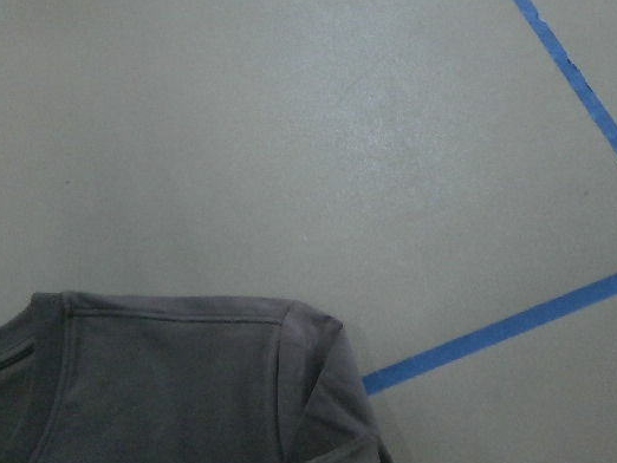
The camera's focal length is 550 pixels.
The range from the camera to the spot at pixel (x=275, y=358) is 30.1cm.
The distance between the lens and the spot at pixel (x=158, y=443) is 29.4cm.
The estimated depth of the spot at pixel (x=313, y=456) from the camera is 27.8cm.
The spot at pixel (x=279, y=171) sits 34.3cm from the camera.
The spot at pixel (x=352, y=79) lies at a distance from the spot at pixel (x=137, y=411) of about 24.0cm.
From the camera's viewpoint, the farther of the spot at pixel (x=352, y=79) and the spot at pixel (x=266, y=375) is the spot at pixel (x=352, y=79).
